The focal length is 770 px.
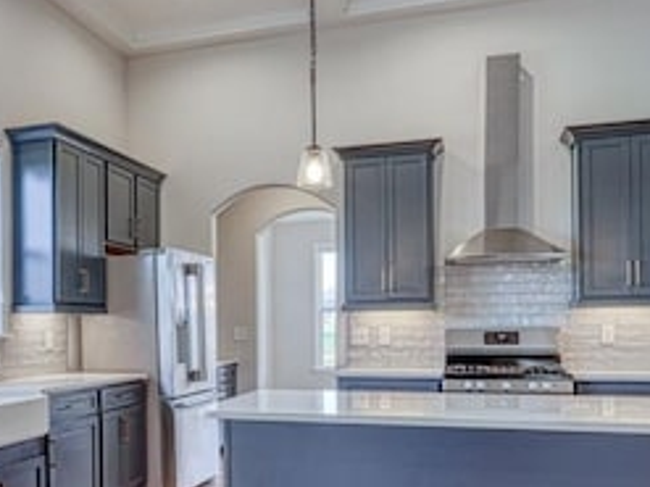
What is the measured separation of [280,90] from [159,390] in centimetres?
263

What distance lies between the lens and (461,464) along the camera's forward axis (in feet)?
9.91

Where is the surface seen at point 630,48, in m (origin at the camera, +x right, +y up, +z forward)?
(2.02, 1.29, 5.95)

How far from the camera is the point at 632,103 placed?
5.90 meters

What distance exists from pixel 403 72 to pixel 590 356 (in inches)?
97.9

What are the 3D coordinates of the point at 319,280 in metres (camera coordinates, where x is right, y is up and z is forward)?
(-0.11, -0.46, 9.29)

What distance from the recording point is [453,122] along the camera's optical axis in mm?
6098

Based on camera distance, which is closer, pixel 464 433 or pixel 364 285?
pixel 464 433

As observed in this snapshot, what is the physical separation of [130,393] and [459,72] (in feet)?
11.0

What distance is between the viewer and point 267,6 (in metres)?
6.14

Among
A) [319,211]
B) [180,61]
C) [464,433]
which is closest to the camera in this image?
[464,433]

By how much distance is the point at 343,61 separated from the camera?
248 inches

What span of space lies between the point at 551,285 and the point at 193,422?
2748mm

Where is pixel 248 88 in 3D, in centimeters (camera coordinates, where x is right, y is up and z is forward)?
(-66, 124, 644)

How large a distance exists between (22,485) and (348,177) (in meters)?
3.25

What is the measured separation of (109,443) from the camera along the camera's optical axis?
15.4 ft

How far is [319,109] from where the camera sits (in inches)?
247

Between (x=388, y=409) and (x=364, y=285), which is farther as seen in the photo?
(x=364, y=285)

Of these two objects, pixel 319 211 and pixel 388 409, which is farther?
pixel 319 211

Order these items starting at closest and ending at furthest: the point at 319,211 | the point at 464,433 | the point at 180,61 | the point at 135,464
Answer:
1. the point at 464,433
2. the point at 135,464
3. the point at 180,61
4. the point at 319,211

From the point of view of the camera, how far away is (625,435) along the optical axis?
2909mm

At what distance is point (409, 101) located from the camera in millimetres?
6184

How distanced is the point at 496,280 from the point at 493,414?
3046 millimetres
